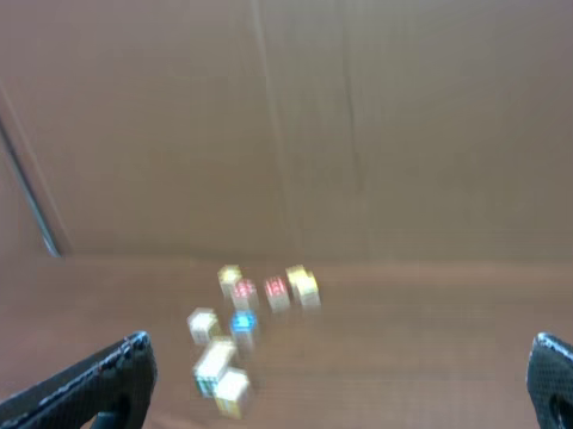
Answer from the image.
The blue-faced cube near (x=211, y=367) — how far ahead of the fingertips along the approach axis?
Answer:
280 mm
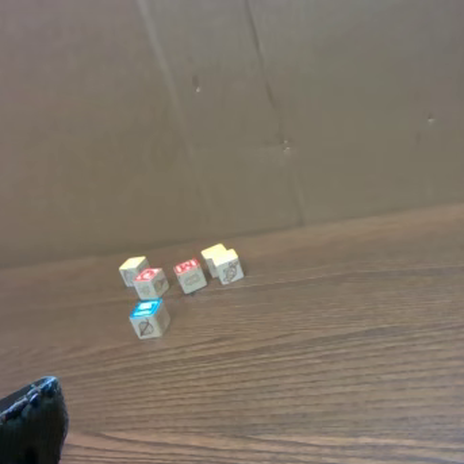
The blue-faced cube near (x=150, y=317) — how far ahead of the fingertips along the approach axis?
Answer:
324 mm
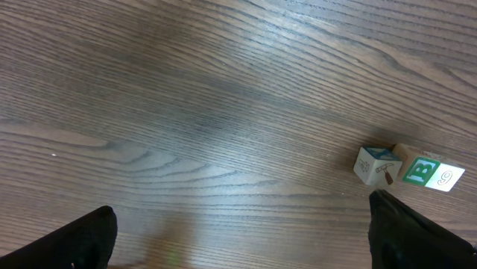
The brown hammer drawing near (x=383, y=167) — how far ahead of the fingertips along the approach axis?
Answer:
129 mm
